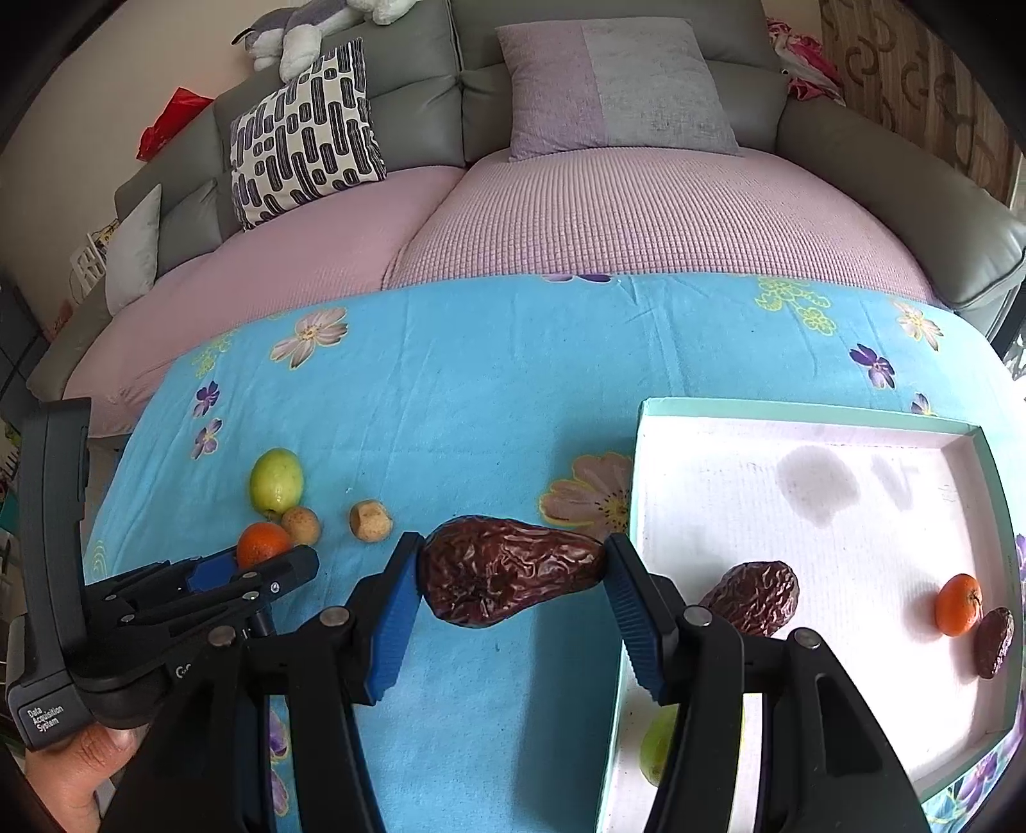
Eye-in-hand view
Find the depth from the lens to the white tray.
17.2 cm
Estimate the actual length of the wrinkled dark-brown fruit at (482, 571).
4.7 cm
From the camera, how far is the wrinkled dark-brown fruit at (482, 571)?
10.2 cm
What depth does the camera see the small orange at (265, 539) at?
17.1 cm
